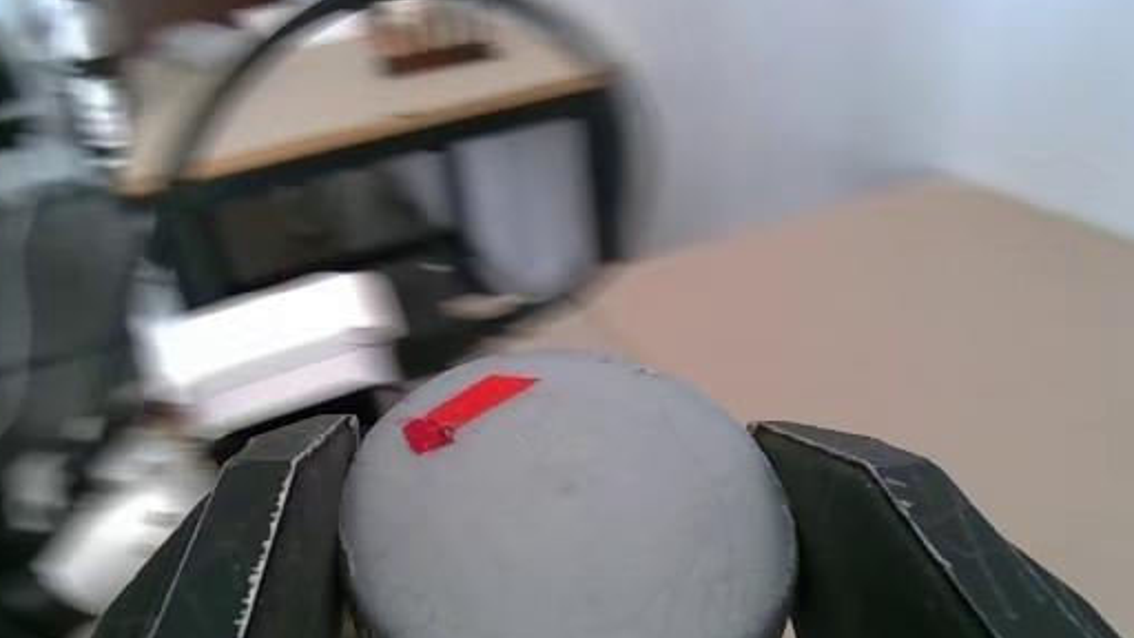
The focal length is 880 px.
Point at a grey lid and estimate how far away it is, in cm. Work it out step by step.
Pixel: (563, 566)
Edges: (346, 559), (796, 559)
Size in pixels = 796 - 346 = 450 px
Actual size: about 4.4 cm
Depth = focal length * actual size / size in pixels = 880 * 4.4 / 450 = 8.6 cm
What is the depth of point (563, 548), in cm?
8.4
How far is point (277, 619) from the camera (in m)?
0.067
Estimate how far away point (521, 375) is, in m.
0.104
